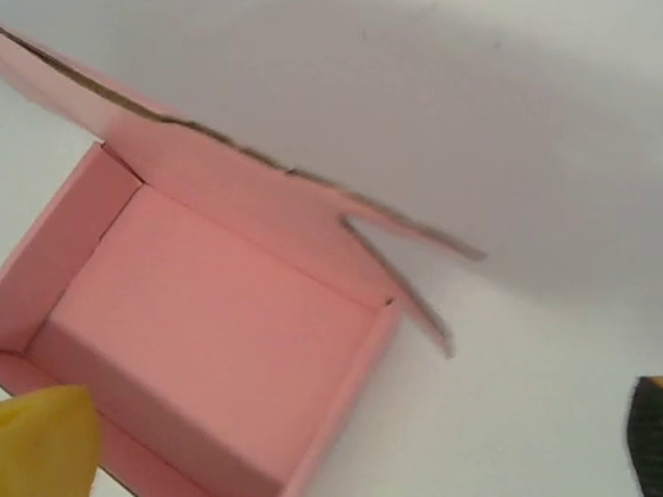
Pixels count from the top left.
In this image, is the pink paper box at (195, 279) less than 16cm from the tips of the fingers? No
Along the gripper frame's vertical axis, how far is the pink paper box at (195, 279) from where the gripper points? 9.3cm down
